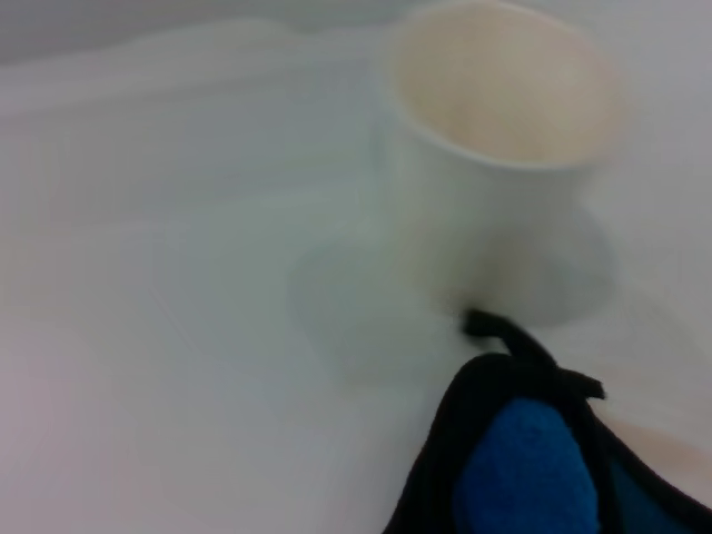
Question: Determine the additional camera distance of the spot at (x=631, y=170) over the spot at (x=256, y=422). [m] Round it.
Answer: around 0.08m

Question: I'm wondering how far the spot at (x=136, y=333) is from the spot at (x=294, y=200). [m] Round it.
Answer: around 0.08m

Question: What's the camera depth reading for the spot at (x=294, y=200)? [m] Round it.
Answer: around 0.25m

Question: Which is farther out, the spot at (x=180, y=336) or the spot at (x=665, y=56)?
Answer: the spot at (x=665, y=56)

